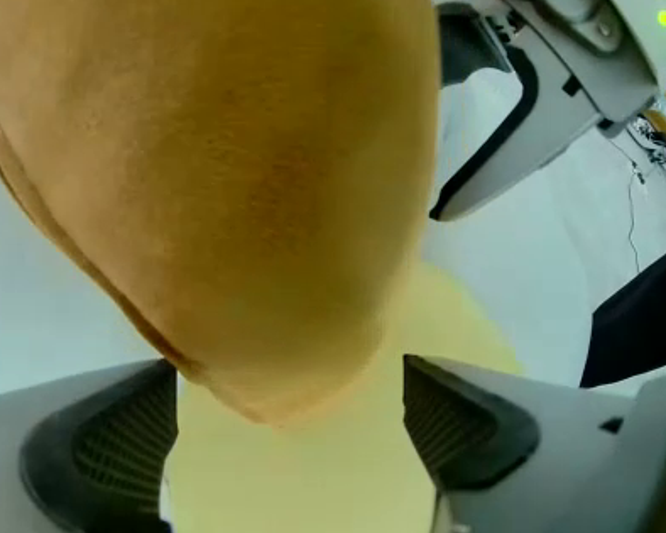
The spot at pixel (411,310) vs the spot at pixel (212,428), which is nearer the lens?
spot at pixel (212,428)
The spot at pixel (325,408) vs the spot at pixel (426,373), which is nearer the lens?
spot at pixel (426,373)
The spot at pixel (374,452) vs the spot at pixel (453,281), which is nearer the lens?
spot at pixel (374,452)
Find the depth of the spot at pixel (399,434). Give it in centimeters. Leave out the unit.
21.8
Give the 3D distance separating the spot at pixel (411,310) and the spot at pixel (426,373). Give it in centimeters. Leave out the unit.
17.0
